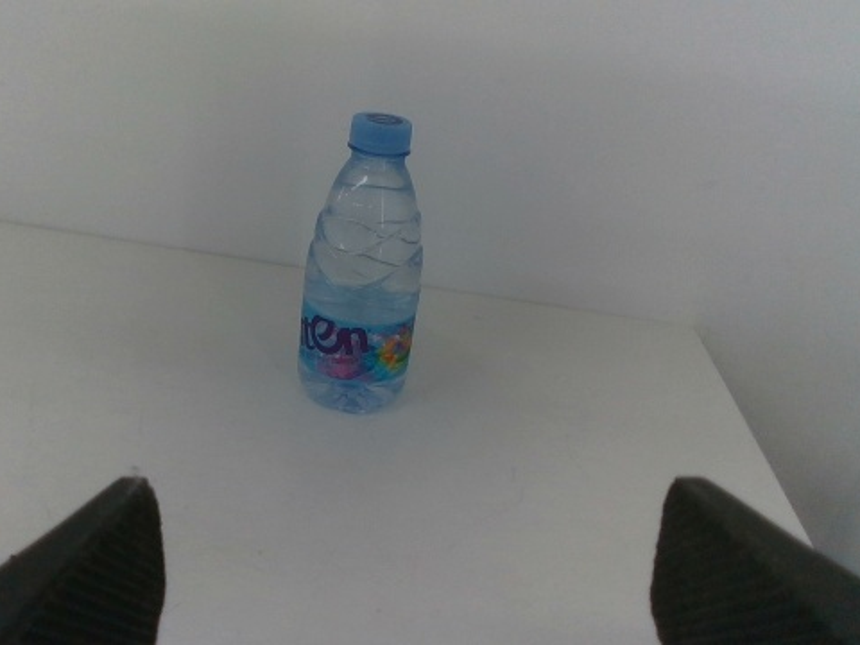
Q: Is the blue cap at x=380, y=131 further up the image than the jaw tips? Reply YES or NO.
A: YES
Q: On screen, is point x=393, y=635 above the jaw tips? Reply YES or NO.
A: NO
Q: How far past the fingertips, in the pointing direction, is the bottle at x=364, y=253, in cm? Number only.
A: 30.8
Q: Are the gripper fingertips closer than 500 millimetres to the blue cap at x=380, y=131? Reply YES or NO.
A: YES
